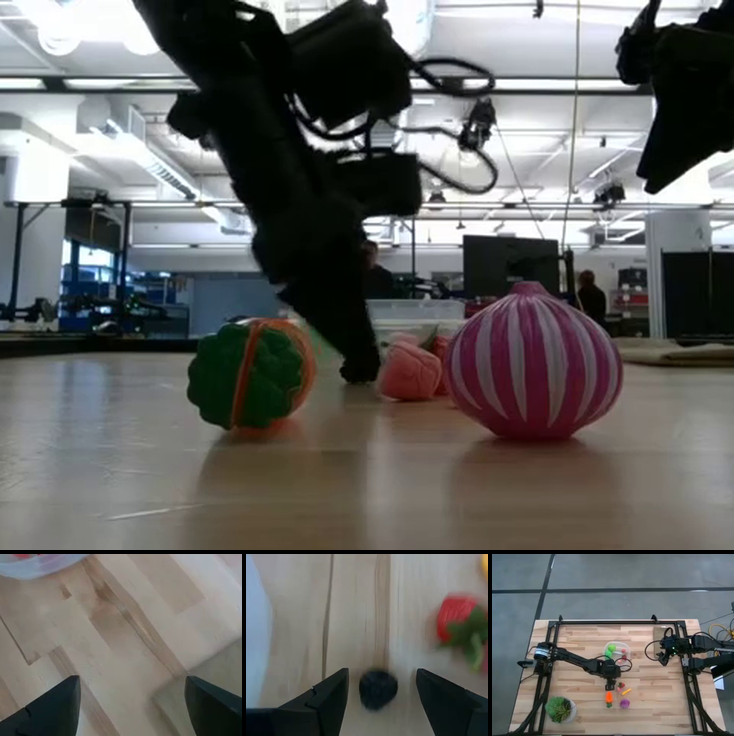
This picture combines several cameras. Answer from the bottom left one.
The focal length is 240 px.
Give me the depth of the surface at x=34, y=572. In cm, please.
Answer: Approx. 26.1 cm.
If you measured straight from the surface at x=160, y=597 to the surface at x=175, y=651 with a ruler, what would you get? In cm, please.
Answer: Approx. 6.9 cm.
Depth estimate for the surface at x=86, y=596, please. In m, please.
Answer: Approx. 0.300 m.
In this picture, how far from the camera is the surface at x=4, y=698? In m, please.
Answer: Approx. 0.270 m.
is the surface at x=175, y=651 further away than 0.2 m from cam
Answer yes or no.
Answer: Yes.
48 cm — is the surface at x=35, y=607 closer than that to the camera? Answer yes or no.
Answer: Yes.
